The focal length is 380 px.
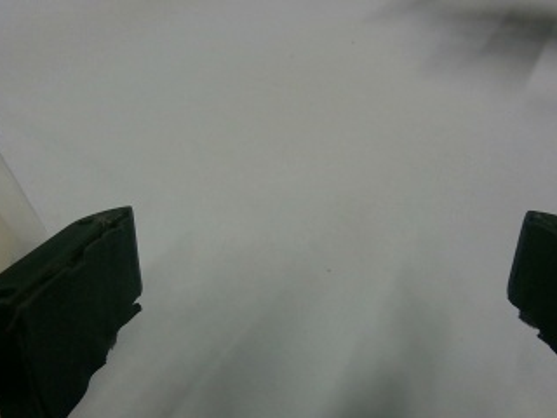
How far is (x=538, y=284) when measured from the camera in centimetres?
7.9

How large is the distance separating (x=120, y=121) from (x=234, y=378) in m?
0.149

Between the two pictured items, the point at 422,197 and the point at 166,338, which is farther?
the point at 422,197

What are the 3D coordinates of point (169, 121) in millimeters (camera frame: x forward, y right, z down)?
(206, -59, -48)

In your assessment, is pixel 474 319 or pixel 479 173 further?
pixel 479 173

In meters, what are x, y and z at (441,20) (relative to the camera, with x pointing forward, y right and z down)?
(0.327, 0.143, -0.166)

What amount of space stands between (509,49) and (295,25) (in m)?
0.172

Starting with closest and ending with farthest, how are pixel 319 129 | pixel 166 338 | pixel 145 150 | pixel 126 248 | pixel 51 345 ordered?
1. pixel 51 345
2. pixel 126 248
3. pixel 166 338
4. pixel 145 150
5. pixel 319 129

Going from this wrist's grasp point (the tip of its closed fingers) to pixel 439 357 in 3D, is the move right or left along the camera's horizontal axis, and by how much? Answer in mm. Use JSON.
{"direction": "right", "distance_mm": 43}

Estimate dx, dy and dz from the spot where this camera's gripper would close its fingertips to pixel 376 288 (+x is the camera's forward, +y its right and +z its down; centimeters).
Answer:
(3.2, 2.5, 2.3)

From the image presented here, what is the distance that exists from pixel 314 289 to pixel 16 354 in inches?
4.02

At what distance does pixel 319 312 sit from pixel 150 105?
151 millimetres

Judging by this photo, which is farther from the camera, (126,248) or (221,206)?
(221,206)

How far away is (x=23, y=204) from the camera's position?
0.162 meters

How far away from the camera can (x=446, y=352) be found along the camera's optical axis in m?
0.130

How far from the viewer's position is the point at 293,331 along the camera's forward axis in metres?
0.132

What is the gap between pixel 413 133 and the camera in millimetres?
213

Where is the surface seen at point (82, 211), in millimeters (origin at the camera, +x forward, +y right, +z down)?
(161, -83, 1)

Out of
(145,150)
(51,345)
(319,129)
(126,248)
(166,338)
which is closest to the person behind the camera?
(51,345)

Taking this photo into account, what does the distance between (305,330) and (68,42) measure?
0.250 m

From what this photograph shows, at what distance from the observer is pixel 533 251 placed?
79mm

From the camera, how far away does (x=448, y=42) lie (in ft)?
0.969

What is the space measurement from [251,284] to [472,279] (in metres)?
0.089

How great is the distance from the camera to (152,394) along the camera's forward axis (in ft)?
0.381

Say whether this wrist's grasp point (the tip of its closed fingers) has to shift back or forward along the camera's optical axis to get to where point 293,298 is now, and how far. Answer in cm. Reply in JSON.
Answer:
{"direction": "forward", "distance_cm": 2.7}

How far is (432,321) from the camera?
0.451 ft

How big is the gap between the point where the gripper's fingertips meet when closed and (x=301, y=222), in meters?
0.052
